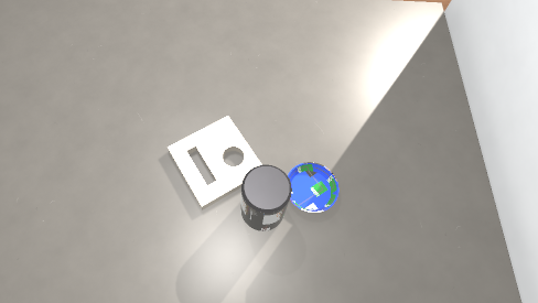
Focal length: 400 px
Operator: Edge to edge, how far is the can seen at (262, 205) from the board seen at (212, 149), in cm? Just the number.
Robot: 1.5
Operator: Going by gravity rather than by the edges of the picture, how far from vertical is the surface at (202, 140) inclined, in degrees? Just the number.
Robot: 90
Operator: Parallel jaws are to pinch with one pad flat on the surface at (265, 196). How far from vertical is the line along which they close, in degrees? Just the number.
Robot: 0
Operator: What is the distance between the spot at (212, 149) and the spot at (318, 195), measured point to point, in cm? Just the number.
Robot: 20.1
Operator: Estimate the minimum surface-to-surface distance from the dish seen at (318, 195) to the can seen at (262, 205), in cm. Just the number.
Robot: 0.9
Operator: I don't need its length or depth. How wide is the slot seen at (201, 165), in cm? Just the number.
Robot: 1.8
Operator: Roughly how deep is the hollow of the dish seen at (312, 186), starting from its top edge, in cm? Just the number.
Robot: 1.7
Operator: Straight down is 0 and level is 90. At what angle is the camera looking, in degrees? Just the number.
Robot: 25
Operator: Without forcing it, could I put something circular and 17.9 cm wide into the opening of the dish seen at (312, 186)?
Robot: no
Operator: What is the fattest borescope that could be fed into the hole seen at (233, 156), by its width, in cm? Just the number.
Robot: 3.9
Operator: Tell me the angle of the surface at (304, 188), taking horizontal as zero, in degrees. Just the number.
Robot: 0
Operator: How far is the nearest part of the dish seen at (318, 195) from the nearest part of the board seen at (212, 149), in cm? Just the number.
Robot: 3.8
